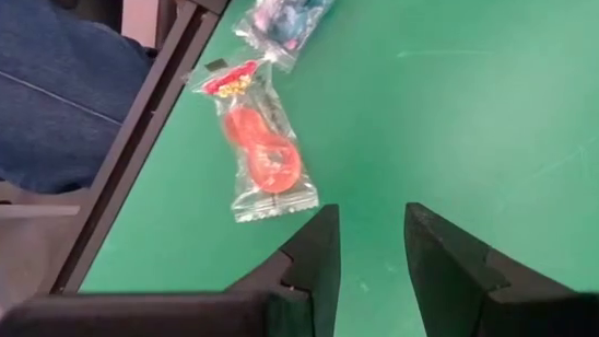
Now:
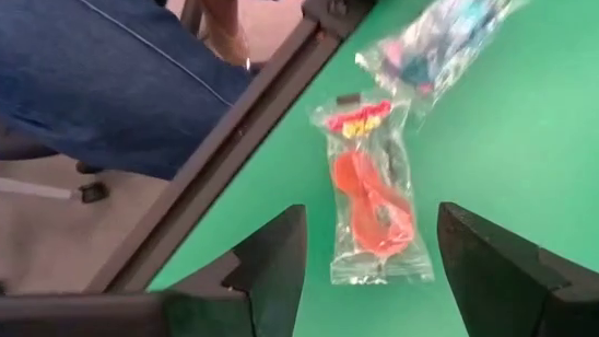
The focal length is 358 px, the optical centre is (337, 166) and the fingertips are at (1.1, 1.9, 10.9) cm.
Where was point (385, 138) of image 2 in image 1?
[261, 93]
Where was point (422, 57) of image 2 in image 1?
[278, 19]
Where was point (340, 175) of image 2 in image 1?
[230, 131]
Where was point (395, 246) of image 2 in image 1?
[284, 183]
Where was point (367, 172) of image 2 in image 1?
[252, 124]
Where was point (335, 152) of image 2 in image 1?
[222, 112]
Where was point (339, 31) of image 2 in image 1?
[215, 7]
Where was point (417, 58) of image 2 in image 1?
[275, 21]
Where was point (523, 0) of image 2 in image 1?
out of view
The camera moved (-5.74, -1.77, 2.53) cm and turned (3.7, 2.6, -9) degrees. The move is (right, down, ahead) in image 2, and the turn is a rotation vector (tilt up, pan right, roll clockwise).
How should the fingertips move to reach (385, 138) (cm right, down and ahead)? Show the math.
Match in image 1: (261, 93)
Lens distortion: small
Corrected for the turn = (261, 93) rotated by (-3.7, -2.6, 9) degrees = (256, 104)
Disparity in x = 256 − 385 = -129 px
Pixels from centre = 256 − 337 = -81 px
Depth = (focal length × move right − pixels from centre × move ahead) / disparity = (358 × (-5.74) − (-81) × 2.53) / (-129) = (-2054.92 − (-204.93)) / (-129) = -1849.99 / (-129) = 14.3 cm
Right of the camera = (x − centre x) × depth / focal length = (385 − 337) × 14.3 / 358 = 1.9 cm
Down from the camera = (y − centre y) × depth / focal length = (138 − 166) × 14.3 / 358 = -1.1 cm
From the fingertips = (right, down, depth) − fingertips = (1.9, -1.1, 14.3) − (1.1, 1.9, 10.9) = (0.8, -3.0, 3.4) cm
Between the fingers? no
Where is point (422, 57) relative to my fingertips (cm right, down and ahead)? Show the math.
Match in image 1: (278, 19)
Lens distortion: small
Corrected for the turn = (278, 19) rotated by (-3.7, -2.6, 9) degrees = (285, 36)
Disparity in x = 285 − 422 = -137 px
Pixels from centre = 285 − 337 = -52 px
Depth = (focal length × move right − pixels from centre × move ahead) / disparity = (358 × (-5.74) − (-52) × 2.53) / (-137) = (-2054.92 − (-131.56)) / (-137) = -1923.36 / (-137) = 14.0 cm
Right of the camera = (x − centre x) × depth / focal length = (422 − 337) × 14.0 / 358 = 3.3 cm
Down from the camera = (y − centre y) × depth / focal length = (57 − 166) × 14.0 / 358 = -4.3 cm
From the fingertips = (right, down, depth) − fingertips = (3.3, -4.3, 14.0) − (1.1, 1.9, 10.9) = (2.2, -6.2, 3.1) cm
Between the fingers? no
